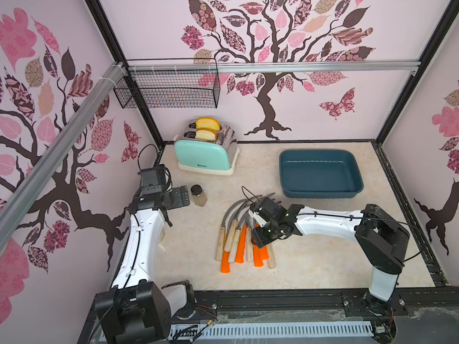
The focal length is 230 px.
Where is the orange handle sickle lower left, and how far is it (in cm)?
(225, 262), 83.1 cm
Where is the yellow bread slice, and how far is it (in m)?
(208, 123), 1.027 m
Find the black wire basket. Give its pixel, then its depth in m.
(138, 89), 0.994 m
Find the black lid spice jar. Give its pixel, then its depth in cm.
(200, 199), 95.7 cm
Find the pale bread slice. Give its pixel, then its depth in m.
(201, 134), 0.996 m
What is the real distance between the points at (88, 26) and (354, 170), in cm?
115.0
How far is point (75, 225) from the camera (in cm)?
70.5
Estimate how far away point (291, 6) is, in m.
0.796
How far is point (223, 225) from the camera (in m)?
0.936
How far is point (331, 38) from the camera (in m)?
0.884
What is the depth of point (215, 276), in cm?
82.3
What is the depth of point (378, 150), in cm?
125.3
